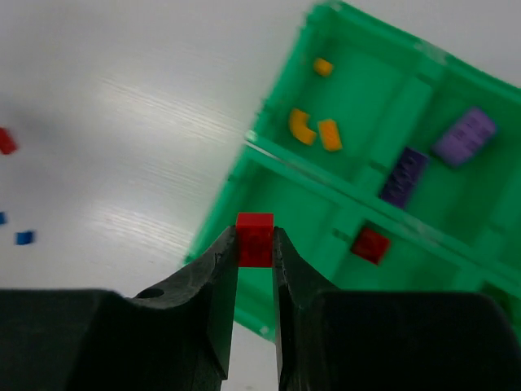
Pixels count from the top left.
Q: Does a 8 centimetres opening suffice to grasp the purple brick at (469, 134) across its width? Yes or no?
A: Yes
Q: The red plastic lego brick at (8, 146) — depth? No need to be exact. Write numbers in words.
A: Forty centimetres
